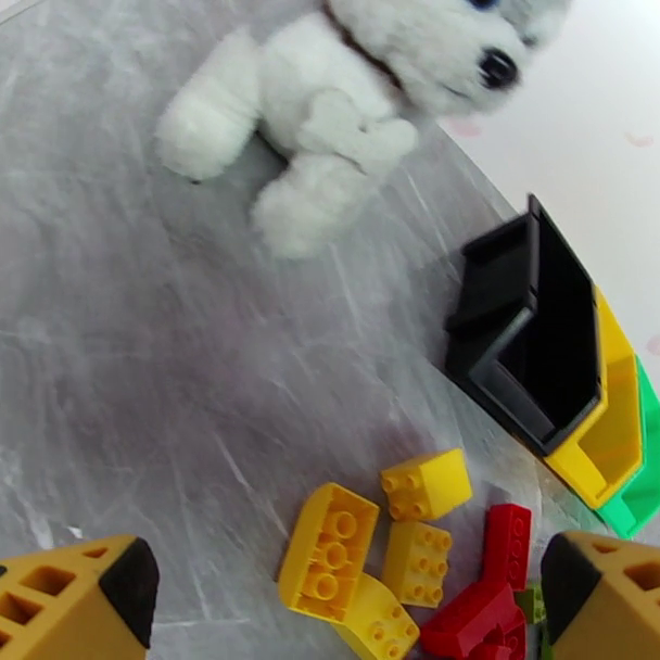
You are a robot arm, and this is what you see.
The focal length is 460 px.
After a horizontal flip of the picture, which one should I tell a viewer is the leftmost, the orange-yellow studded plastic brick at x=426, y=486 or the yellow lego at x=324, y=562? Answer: the orange-yellow studded plastic brick
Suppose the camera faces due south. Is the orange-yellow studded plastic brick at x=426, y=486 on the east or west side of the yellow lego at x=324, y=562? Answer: west
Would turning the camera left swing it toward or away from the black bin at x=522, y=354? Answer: away from
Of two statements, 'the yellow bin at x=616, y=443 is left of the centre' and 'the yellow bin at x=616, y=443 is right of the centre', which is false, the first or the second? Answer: the first
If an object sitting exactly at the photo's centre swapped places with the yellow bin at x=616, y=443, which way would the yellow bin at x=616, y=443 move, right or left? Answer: left
